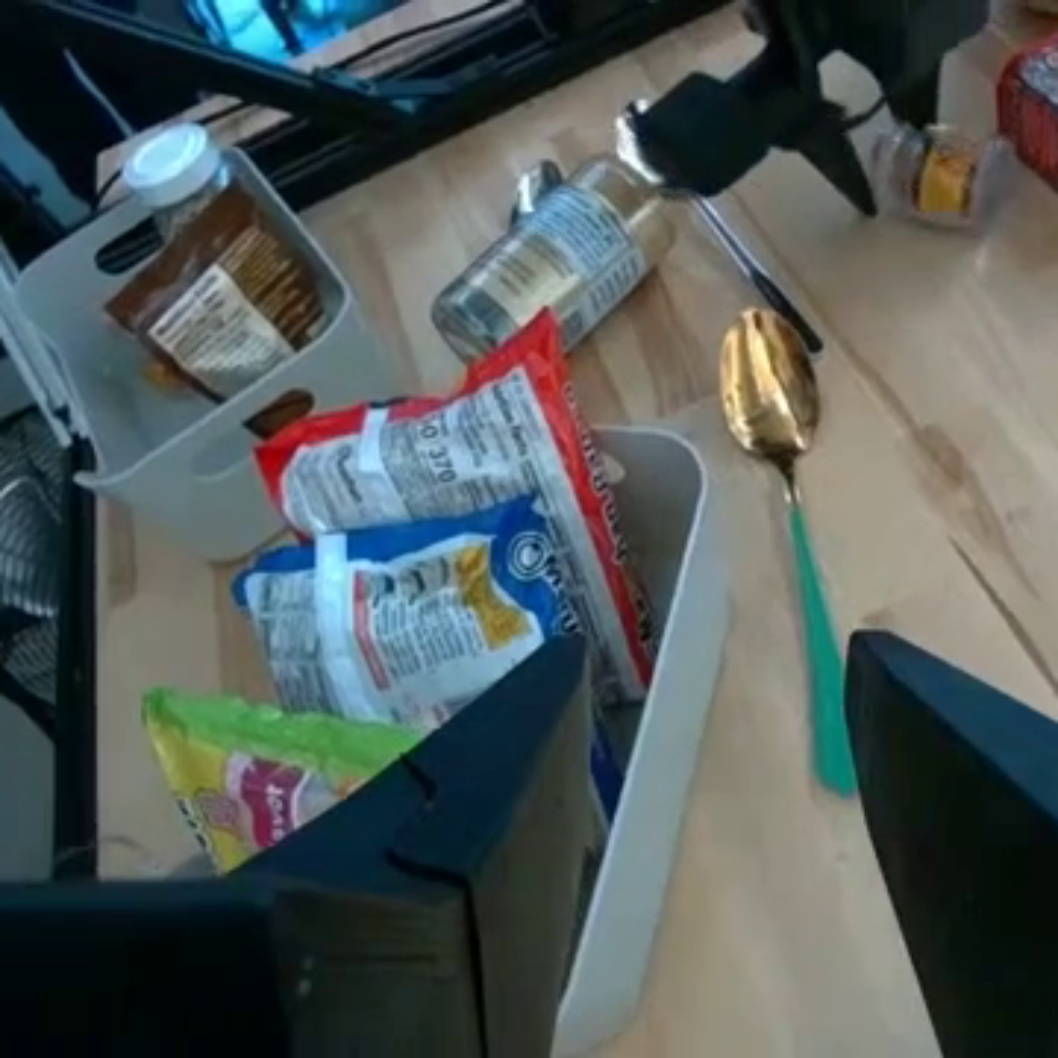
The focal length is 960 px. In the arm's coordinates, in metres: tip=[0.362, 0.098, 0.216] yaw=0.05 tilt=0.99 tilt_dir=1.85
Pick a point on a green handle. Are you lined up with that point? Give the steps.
Green handle: at (821, 662)
Where the gripper would land if lowered straight down: (930, 978)
Offset right in the picture ~ -0.023 m
Offset up in the picture ~ 0.105 m
Picture right, in the arm's axes = (cos(yaw), sin(yaw)) = (cos(0.05), sin(0.05)) = (0.999, 0.050)
Picture up, in the arm's axes = (-sin(yaw), cos(yaw)) = (-0.050, 0.999)
Move = offset right * picture right + offset up * picture up = -0.023 * (0.999, 0.050) + 0.105 * (-0.050, 0.999) = (-0.028, 0.104) m
Goal = tip + move = (0.362, 0.098) + (-0.028, 0.104) = (0.334, 0.202) m
Length of the move = sqrt((-0.028)**2 + 0.104**2) = 0.108 m
Lined up (within 0.02 m)? 0.108 >= 0.02, so no
